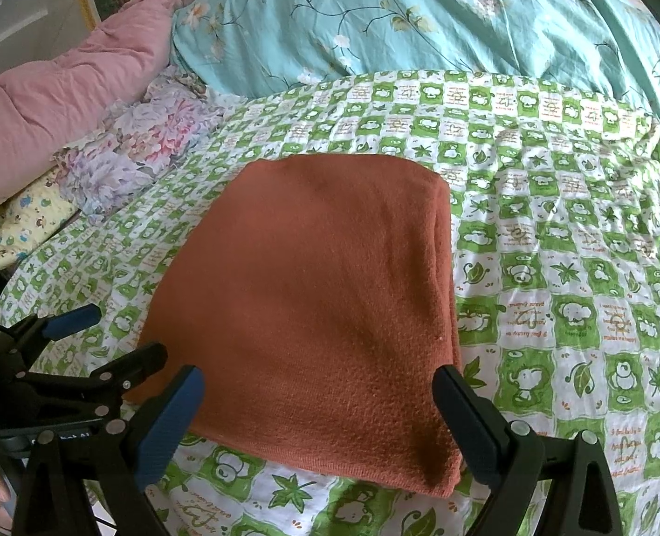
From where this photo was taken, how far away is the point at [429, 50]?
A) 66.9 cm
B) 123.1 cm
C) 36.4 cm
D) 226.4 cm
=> C
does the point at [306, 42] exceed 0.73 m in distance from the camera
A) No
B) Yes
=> A
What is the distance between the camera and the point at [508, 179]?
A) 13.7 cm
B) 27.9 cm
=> B
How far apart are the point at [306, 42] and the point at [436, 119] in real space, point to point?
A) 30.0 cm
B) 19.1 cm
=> A
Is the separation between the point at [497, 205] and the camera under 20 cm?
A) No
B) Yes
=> A
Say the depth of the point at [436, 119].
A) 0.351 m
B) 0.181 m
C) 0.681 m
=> A
